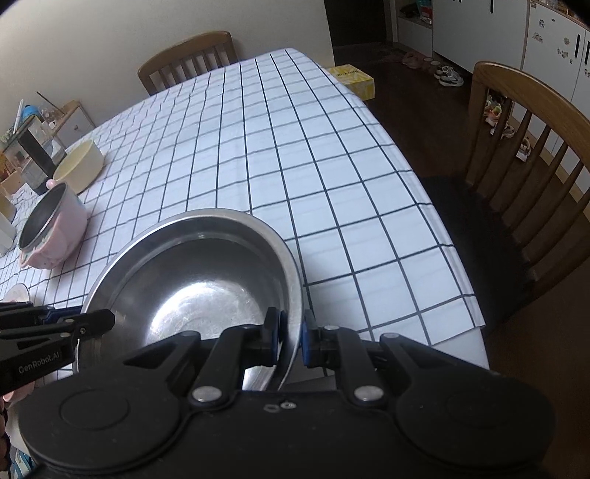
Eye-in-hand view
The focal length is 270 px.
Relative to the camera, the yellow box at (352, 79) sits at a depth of 1.049 m.
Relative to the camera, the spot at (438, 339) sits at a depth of 0.167 m.
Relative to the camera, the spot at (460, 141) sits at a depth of 1.289 m.
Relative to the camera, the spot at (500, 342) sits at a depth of 0.698 m.
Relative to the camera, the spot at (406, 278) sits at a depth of 0.198 m.
